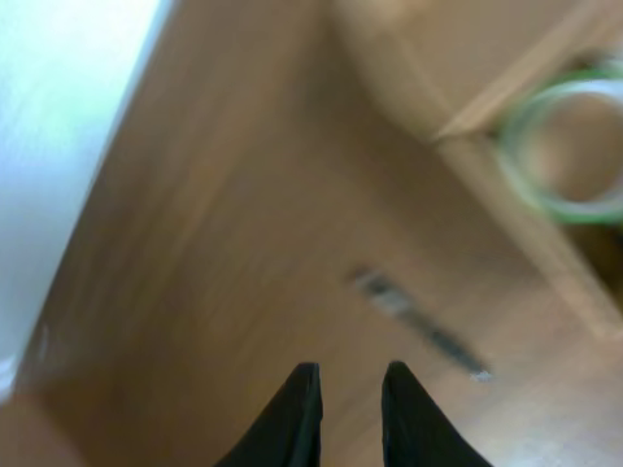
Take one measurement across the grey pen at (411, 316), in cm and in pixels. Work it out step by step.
True size ≈ 13.9 cm
Endpoints: (358, 273), (489, 379)
Size in the image = √((489 − 358)² + (379 − 273)²) = 169 px
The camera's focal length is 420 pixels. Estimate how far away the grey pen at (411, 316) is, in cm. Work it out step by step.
Distance = focal length × true size / size in the image = 420 × 13.9 / 169 = 34.5 cm
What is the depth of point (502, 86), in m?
0.22
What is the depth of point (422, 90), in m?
0.27
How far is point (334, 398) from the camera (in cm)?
40.6
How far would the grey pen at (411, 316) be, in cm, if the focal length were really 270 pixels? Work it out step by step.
Distance = focal length × true size / size in the image = 270 × 13.9 / 169 = 22.2 cm
